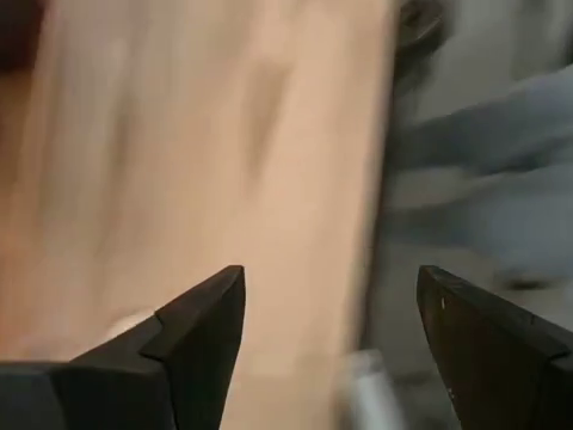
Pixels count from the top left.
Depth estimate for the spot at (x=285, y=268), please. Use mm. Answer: 351 millimetres
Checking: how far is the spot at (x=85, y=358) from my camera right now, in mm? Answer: 62 millimetres
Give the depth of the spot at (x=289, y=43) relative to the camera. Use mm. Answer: 340 millimetres
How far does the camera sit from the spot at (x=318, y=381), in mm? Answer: 377 millimetres
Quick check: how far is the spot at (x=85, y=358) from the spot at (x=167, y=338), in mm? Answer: 13 millimetres
